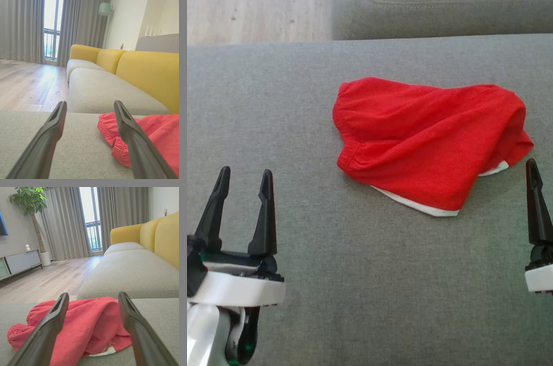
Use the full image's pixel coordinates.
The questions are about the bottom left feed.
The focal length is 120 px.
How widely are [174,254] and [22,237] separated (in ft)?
10.32

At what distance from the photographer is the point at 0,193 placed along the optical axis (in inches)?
99.67

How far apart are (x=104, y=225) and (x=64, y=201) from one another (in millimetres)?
1257

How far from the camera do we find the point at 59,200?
349.9cm

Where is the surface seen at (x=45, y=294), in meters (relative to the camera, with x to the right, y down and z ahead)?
(-0.539, 0.227, 1.508)

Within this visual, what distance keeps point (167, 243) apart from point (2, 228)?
9.124 feet

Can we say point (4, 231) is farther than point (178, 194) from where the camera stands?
Yes

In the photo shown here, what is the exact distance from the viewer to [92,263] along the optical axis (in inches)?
110.03

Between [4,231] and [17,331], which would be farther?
[4,231]

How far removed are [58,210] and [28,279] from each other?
2305mm

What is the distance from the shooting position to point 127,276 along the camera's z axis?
2.047 ft

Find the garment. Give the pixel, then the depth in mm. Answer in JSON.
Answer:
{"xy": [86, 321], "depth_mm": 200}

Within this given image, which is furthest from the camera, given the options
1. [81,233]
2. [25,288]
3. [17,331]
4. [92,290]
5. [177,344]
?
[81,233]

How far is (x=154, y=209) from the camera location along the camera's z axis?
256.7 centimetres

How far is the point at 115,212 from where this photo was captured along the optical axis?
10.699 ft

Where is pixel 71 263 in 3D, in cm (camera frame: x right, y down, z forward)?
(-45.4, -32.9, 317.9)

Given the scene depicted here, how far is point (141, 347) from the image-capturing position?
5.9cm

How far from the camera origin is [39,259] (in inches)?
117.22
